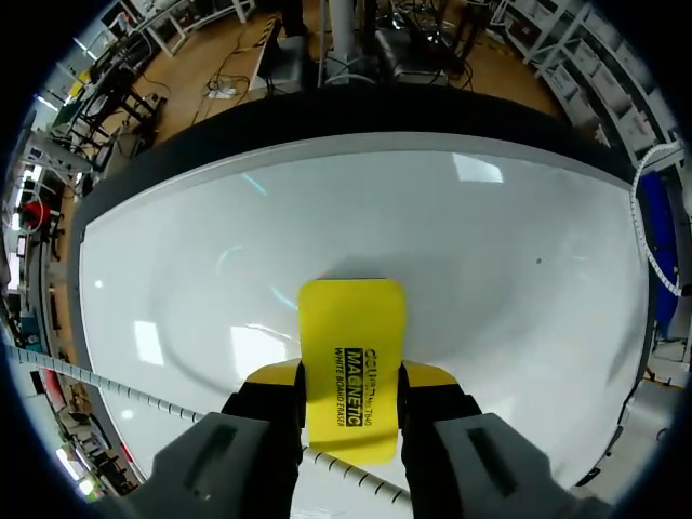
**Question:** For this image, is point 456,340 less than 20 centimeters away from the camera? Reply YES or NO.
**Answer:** YES

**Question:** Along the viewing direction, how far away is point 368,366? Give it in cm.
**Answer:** About 9.2 centimeters.

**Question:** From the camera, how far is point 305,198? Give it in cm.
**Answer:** 13.3 centimeters or so.

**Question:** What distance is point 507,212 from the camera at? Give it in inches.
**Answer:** Around 5.1 inches.

